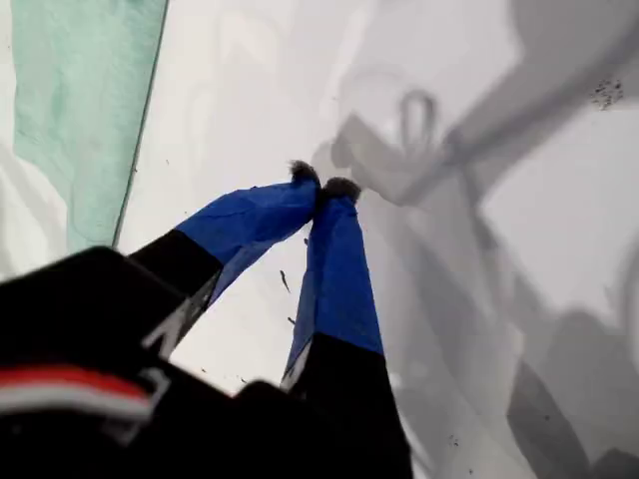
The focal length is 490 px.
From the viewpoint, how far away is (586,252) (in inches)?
4.95

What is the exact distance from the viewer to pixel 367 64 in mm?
161

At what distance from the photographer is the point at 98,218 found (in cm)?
32.0

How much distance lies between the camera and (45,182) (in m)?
0.372

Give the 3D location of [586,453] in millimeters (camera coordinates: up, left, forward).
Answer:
(-58, -73, 134)

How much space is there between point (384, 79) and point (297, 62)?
4.1 cm

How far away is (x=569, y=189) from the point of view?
0.126m

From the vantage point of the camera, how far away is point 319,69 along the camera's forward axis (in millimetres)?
174

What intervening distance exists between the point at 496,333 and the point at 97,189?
0.261 meters

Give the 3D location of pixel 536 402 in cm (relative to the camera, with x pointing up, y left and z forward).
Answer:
(-4.7, -6.3, 14.1)

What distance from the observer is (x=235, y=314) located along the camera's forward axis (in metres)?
0.237

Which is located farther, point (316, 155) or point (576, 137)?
point (316, 155)

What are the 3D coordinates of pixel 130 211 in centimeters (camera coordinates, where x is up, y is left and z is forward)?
(1.7, 11.1, 29.4)

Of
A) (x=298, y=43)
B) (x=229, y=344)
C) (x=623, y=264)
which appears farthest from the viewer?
(x=229, y=344)

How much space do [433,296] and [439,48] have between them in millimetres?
76

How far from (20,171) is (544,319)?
417 mm

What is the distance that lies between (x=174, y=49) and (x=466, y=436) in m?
0.207

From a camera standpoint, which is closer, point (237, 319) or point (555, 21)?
point (555, 21)

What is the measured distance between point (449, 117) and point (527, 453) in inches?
4.01

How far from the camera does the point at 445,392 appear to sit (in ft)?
0.531

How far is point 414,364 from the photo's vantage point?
168 millimetres

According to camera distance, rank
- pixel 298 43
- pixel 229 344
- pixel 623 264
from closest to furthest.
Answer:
pixel 623 264 → pixel 298 43 → pixel 229 344

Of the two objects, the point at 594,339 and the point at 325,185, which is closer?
the point at 594,339
